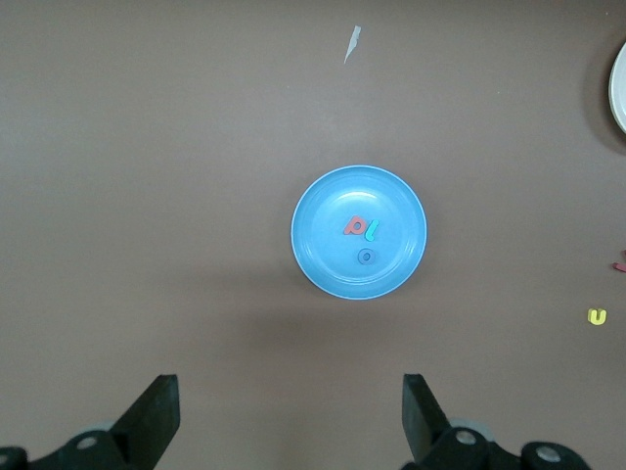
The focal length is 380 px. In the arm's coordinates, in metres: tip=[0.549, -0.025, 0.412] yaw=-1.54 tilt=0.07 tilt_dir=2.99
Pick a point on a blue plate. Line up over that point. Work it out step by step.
Blue plate: at (359, 219)
Where the gripper would land: (312, 237)
Error right in the picture ~ 0.070 m
Error up in the picture ~ 0.025 m
Picture right, in the arm's axes = (cos(yaw), sin(yaw)) = (cos(-1.54), sin(-1.54)) = (0.031, -1.000)
Picture up, in the arm's axes = (-sin(yaw), cos(yaw)) = (1.000, 0.031)
Move = error right * picture right + error up * picture up = 0.070 * (0.031, -1.000) + 0.025 * (1.000, 0.031) = (0.027, -0.069) m
Goal = tip + move = (0.549, -0.025) + (0.027, -0.069) = (0.576, -0.094) m
Length of the move = sqrt(0.027**2 + (-0.069)**2) = 0.074 m
Already lined up (within 0.02 m)? 0.074 >= 0.02, so no
